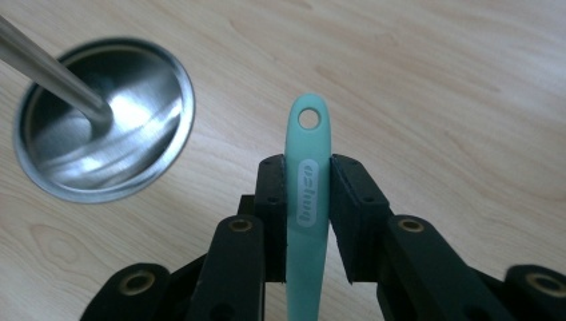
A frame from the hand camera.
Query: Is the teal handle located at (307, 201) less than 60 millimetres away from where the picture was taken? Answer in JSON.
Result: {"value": false}
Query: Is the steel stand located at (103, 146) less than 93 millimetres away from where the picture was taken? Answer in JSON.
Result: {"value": false}
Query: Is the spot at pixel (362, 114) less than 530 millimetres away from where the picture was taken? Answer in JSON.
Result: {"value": true}
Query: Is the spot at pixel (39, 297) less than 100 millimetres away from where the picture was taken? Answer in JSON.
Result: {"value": false}
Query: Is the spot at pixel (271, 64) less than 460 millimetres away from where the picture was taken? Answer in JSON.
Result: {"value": true}
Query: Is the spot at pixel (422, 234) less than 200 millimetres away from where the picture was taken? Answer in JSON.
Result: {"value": true}
